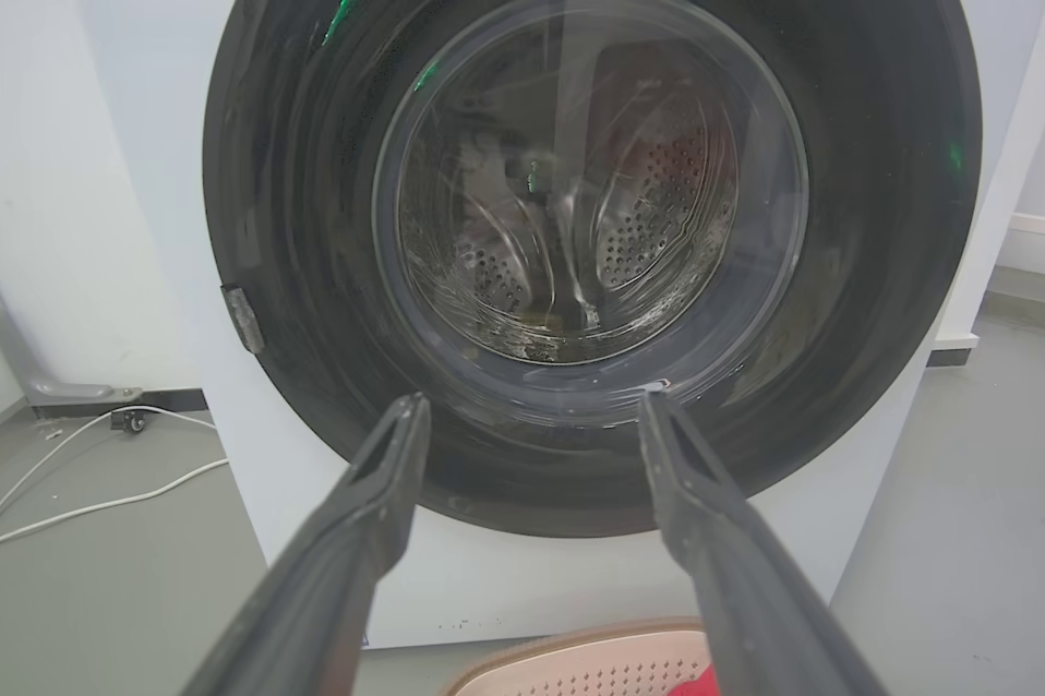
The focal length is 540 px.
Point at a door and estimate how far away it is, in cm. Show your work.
Location: (287, 219)
Edges: (218, 268), (950, 268)
Span in pixels = 950 - 218 = 732 px
True span ~ 49.1 cm
Depth = focal length * true span / span in pixels = 540 * 49.1 / 732 = 36.2 cm
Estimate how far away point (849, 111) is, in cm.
32.2
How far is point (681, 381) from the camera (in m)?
0.46
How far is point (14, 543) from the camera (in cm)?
79.6
